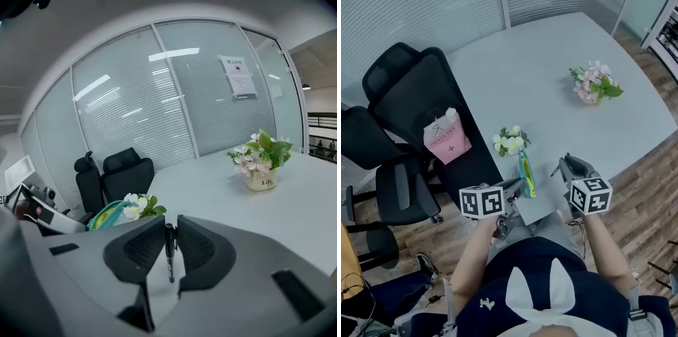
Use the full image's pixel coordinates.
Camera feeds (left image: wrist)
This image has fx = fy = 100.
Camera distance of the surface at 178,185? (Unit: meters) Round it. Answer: Estimated at 0.55 m.
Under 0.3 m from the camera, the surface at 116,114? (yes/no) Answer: No
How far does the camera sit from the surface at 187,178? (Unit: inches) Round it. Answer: Looks like 23 in.
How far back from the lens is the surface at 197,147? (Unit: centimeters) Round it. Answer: It's about 90 cm away.
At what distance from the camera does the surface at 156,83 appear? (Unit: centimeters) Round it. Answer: It's about 74 cm away.
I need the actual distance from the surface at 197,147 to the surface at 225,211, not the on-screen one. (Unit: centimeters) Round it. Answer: ~71 cm
